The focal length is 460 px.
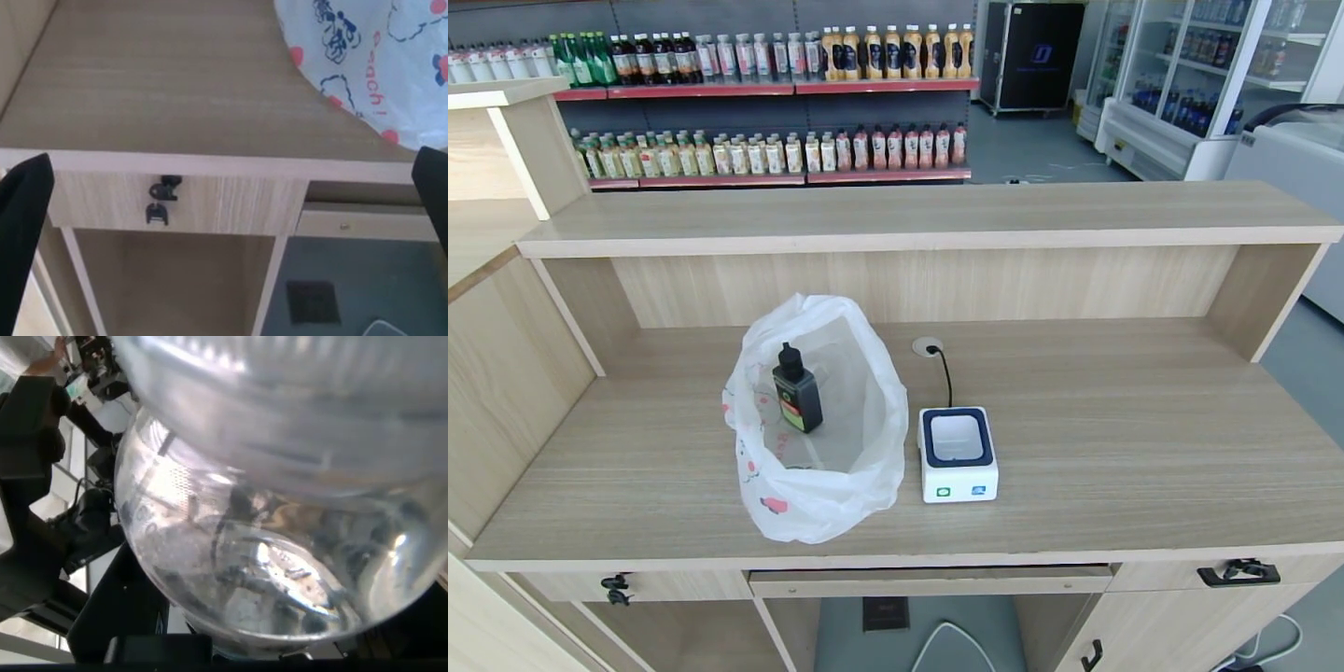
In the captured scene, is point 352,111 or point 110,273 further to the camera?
point 110,273

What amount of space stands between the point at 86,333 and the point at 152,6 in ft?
1.953

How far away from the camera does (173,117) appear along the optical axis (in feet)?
1.599

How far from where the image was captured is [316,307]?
3.586 feet

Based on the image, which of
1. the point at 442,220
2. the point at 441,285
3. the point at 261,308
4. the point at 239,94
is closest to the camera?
the point at 442,220

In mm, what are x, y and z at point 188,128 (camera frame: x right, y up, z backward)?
(-37, 39, -477)

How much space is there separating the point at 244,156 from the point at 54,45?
0.944ft

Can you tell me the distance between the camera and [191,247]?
1.039 m

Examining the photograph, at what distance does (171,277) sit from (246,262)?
0.559 ft

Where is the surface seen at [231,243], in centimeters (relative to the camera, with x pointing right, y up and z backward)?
(1.5, -17.6, -105.3)

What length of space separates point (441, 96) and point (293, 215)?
20.8 centimetres

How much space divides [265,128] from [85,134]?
0.185 meters

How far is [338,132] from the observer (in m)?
0.490

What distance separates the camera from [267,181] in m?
0.499

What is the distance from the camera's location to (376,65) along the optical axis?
1.387ft

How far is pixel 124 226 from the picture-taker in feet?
1.807

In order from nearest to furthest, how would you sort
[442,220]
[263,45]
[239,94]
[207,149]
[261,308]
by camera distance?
[442,220], [207,149], [239,94], [263,45], [261,308]

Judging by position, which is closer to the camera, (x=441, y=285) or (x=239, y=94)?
(x=239, y=94)

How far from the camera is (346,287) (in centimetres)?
113.1

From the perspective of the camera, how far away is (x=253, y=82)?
0.536 meters

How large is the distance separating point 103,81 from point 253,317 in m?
0.492

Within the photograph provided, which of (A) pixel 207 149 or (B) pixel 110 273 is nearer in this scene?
(A) pixel 207 149

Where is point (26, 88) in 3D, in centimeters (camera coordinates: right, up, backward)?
(-22.1, 8.9, -50.5)
